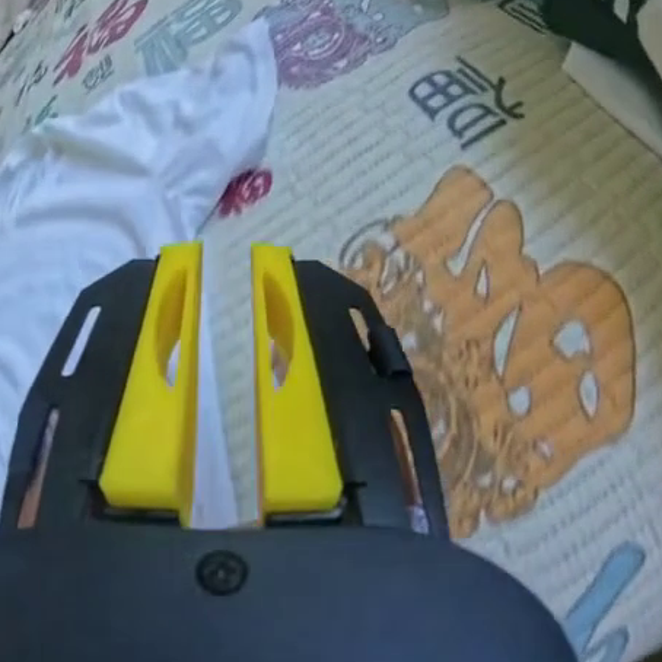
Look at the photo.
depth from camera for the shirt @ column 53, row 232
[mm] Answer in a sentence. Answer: Along the camera's viewing axis, the shirt @ column 53, row 232 is 342 mm out.
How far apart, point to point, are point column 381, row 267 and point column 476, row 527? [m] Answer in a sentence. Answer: The actual distance between point column 381, row 267 and point column 476, row 527 is close to 0.144 m.
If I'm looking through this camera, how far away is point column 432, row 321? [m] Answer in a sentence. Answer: The range from the camera to point column 432, row 321 is 0.217 m.
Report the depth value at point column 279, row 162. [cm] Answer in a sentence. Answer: The distance between the lens and point column 279, row 162 is 27.5 cm.
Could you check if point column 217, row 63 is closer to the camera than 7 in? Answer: No
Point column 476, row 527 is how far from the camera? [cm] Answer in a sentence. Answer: Seen from the camera, point column 476, row 527 lies at a depth of 18.6 cm.
